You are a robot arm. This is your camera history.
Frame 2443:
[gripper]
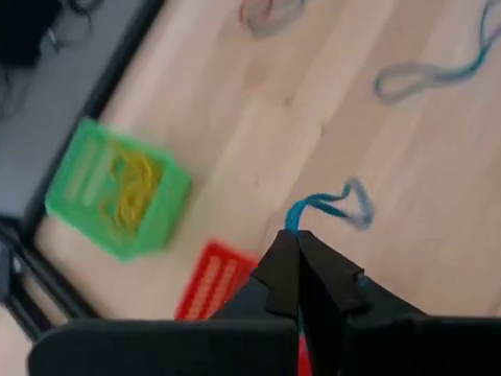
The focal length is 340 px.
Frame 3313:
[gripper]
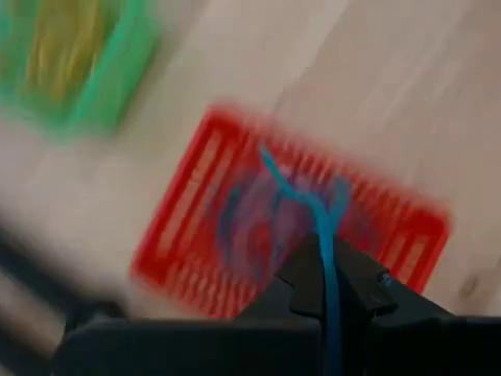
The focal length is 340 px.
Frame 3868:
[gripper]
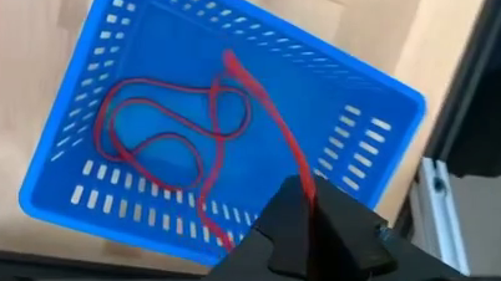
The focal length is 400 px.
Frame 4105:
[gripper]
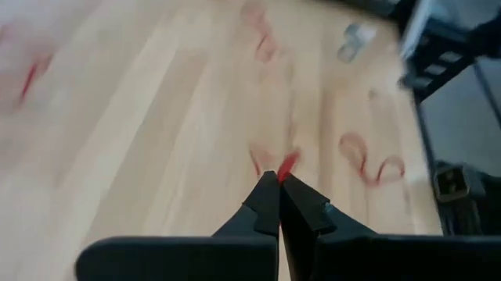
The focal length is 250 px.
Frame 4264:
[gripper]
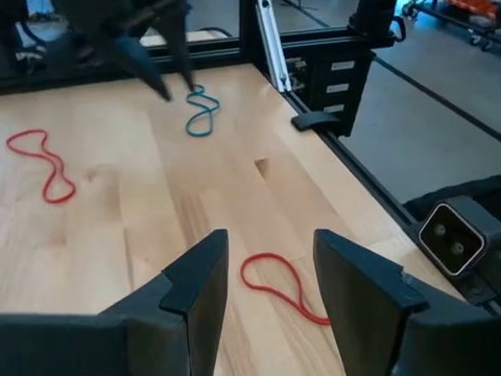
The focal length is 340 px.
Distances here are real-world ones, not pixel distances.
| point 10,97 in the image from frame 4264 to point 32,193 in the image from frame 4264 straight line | 0.221 m |
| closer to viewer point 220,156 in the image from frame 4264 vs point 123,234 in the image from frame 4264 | Point 123,234 in the image from frame 4264 |
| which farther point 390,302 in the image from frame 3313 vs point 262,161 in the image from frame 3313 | Point 262,161 in the image from frame 3313 |
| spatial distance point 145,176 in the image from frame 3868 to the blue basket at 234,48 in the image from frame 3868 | 0.085 m |
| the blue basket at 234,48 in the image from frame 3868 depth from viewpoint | 0.217 m |
